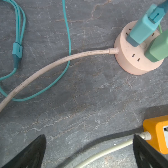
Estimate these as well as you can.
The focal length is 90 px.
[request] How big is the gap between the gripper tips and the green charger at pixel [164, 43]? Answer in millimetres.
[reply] It measures 168 mm.
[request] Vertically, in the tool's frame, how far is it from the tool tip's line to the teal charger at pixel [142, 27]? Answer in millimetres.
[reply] I'd say 97 mm up.
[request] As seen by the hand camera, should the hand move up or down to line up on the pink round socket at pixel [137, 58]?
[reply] The answer is up.
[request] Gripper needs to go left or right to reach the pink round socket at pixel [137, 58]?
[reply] Right, as far as I can tell.
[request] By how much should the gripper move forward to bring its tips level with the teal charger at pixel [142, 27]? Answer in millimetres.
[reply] 104 mm or so.
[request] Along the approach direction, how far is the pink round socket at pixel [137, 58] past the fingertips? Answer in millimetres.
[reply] Approx. 120 mm.
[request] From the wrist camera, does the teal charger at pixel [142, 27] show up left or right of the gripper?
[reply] Right, I think.
